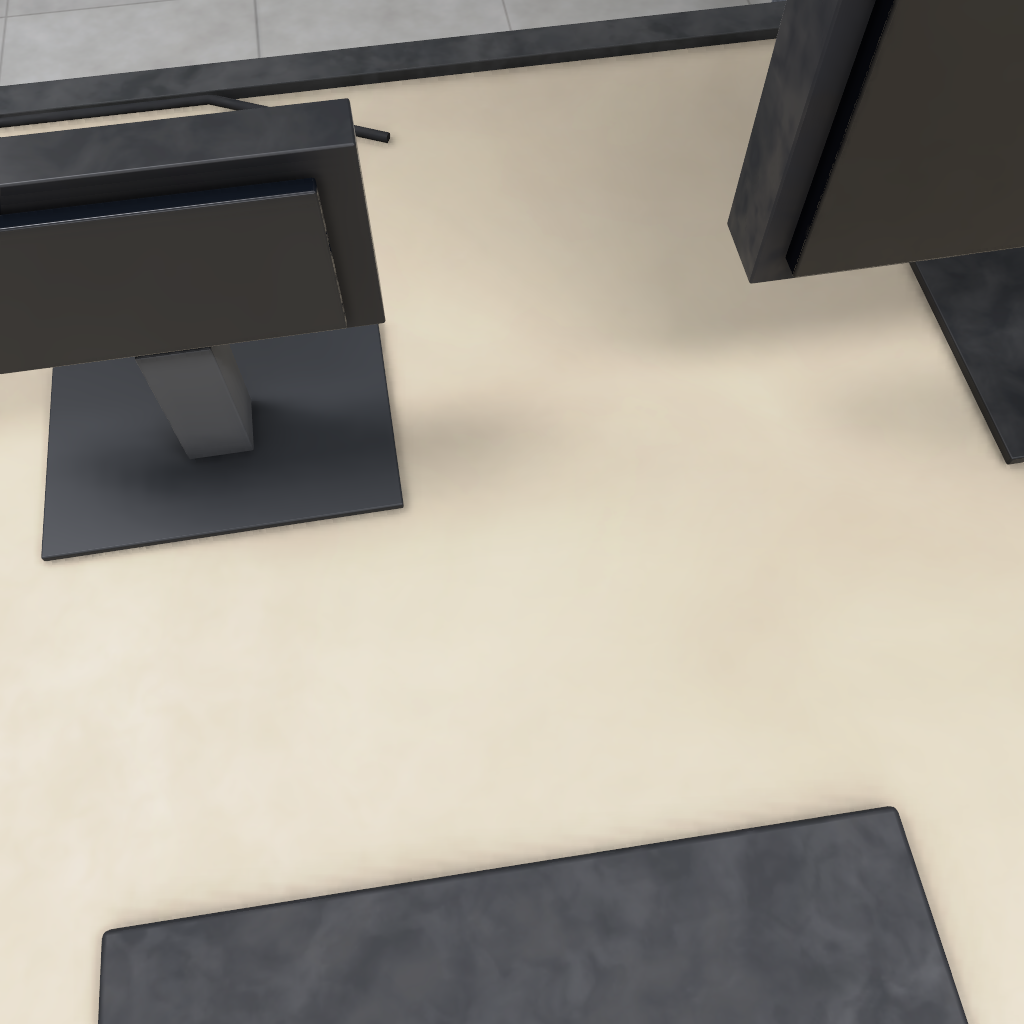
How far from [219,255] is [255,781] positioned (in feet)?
1.320

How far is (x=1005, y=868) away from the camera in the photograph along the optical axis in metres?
0.747

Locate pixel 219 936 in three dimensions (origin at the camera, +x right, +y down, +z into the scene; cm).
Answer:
(-21.0, 30.5, 70.5)

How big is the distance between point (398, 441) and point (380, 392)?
0.055 metres

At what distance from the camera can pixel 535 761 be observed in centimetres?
78.4

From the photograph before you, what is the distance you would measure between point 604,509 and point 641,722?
19.9 centimetres

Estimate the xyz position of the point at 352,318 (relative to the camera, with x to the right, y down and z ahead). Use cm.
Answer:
(-12.7, -15.4, 78.0)

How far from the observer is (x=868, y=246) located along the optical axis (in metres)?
0.708

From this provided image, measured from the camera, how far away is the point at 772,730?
2.615ft

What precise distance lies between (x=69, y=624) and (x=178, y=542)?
112 mm

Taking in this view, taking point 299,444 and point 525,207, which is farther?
point 525,207

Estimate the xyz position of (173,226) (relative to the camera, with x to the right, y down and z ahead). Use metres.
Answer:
(-0.223, -0.188, 0.646)

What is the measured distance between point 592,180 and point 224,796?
2.445 feet

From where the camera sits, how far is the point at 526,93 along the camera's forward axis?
3.813ft

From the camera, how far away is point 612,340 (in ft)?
3.238

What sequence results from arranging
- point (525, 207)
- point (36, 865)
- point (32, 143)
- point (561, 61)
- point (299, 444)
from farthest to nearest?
1. point (561, 61)
2. point (525, 207)
3. point (299, 444)
4. point (36, 865)
5. point (32, 143)

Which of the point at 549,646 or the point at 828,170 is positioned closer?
the point at 828,170

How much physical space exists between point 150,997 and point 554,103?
0.991 m

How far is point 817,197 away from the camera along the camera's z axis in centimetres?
66.4

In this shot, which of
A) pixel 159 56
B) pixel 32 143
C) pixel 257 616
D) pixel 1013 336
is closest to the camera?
pixel 32 143

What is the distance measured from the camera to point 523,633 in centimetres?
83.6

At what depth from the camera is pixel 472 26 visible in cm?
237.2

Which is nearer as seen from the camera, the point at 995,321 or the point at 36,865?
the point at 36,865
